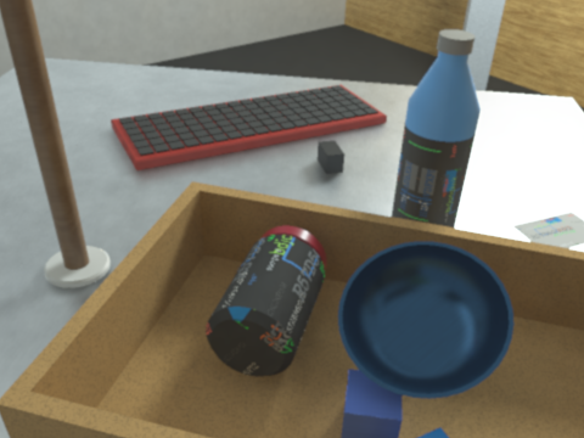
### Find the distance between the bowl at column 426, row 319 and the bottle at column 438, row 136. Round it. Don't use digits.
Eighteen centimetres.

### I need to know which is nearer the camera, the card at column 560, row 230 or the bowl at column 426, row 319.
The bowl.

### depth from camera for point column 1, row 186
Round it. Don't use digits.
Sixty-seven centimetres.

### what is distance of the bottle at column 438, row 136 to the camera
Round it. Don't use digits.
Fifty-one centimetres.

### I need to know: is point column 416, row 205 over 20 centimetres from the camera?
Yep.

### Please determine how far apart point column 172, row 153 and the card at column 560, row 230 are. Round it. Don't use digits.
Forty-six centimetres.

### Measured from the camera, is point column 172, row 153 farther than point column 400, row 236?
Yep.

